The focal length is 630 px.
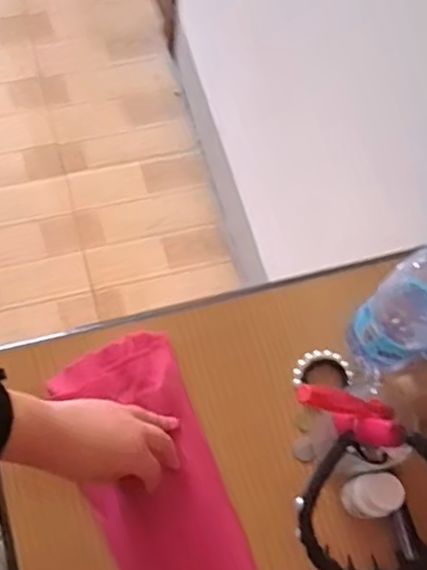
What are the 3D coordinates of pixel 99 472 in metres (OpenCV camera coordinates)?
(-0.089, 0.146, 0.475)

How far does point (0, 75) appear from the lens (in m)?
1.613

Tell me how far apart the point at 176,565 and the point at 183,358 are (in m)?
0.202

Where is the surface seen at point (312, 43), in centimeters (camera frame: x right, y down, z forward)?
(20.7, -50.8, 144.7)

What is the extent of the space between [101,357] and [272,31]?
3.489 ft

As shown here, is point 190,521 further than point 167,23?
No

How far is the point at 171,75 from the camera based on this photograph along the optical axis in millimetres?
1609

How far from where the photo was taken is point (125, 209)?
57.93 inches

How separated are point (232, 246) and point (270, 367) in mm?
817

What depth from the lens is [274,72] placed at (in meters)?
1.501

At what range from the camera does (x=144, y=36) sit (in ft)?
5.481

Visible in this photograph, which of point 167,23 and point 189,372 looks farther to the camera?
point 167,23

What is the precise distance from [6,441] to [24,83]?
1.361 meters

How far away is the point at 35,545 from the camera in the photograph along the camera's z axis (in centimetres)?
63.5

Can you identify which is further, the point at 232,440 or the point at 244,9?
the point at 244,9

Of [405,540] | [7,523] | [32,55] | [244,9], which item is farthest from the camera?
[32,55]

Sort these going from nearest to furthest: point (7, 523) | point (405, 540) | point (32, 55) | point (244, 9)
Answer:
point (405, 540) < point (7, 523) < point (244, 9) < point (32, 55)

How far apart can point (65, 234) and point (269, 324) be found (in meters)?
0.881

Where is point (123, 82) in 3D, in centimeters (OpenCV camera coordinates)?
(-22.6, -49.0, 161.8)

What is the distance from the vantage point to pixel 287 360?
2.128ft

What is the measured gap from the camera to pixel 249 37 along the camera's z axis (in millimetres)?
1460

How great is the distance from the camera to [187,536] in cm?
55.2

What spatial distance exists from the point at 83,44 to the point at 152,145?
0.337 m
